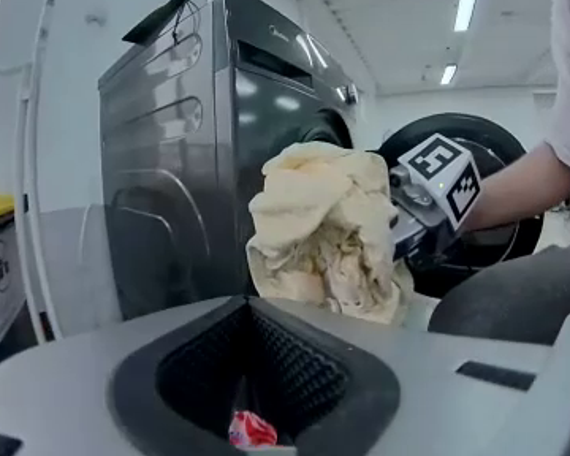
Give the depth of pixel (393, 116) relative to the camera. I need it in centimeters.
500.6 centimeters
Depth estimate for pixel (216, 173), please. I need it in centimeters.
27.9 centimeters
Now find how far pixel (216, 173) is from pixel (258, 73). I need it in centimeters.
14.3 centimeters
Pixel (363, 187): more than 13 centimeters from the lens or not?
Yes
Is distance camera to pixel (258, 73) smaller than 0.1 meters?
No
